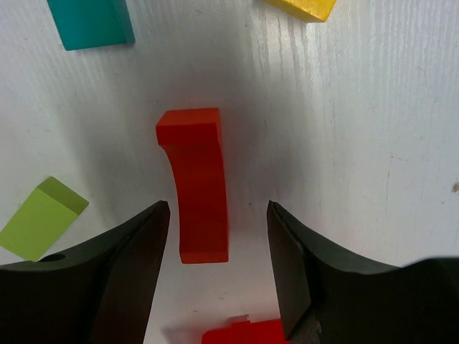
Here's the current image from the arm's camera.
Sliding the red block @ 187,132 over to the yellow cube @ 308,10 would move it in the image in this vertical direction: up.
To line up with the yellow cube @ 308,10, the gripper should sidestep right.
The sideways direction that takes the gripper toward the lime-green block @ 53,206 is left.
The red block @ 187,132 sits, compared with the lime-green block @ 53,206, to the right in the photo.
